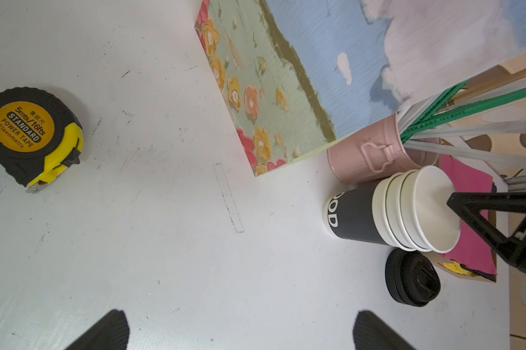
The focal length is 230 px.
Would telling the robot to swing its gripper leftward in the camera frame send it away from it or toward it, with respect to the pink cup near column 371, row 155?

away from it

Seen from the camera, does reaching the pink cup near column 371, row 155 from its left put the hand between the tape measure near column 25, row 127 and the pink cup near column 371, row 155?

yes

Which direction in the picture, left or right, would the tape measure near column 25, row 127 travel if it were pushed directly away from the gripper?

left

